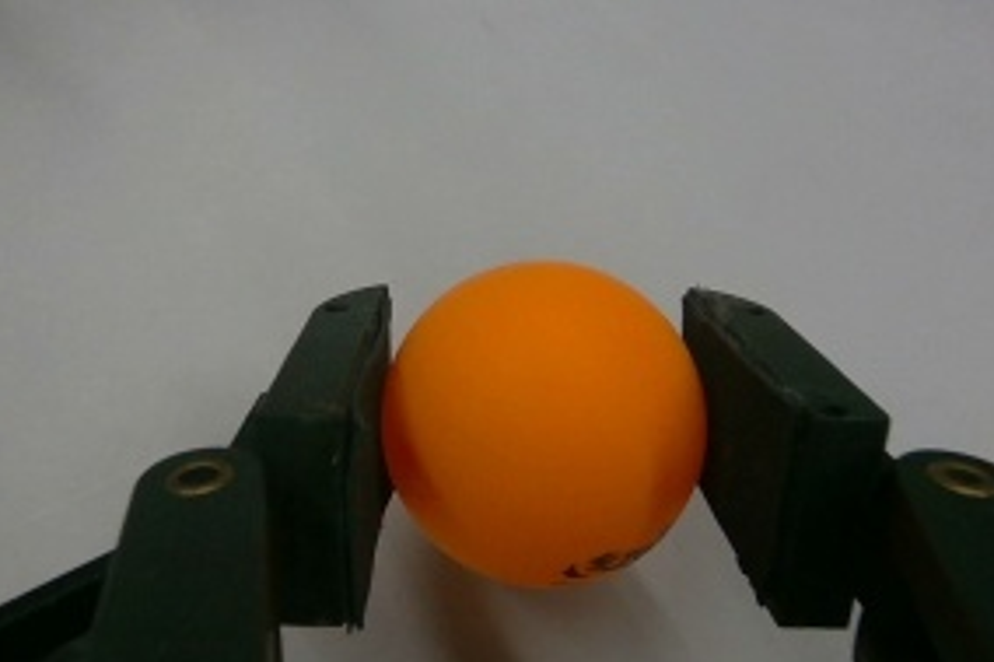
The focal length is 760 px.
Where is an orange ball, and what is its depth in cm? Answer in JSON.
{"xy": [544, 422], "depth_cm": 7.1}
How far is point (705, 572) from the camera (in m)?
0.122
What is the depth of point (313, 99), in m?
0.174
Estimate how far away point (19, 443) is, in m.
0.125
